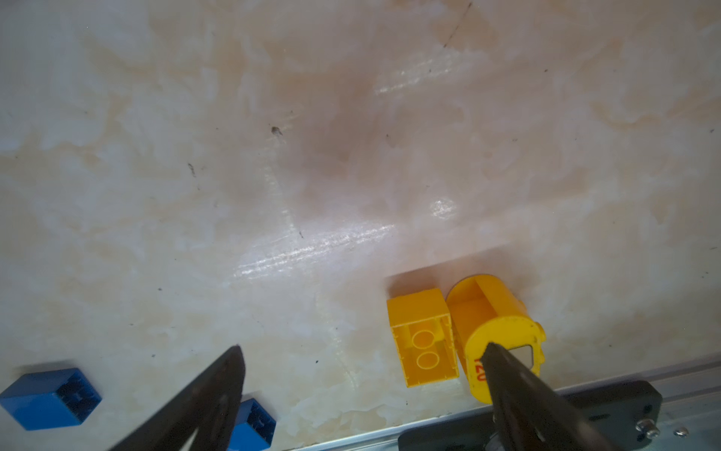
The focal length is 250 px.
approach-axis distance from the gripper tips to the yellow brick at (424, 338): 3 centimetres
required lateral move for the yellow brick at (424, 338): Right
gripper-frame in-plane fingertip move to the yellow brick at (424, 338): Right 3 centimetres / down 3 centimetres
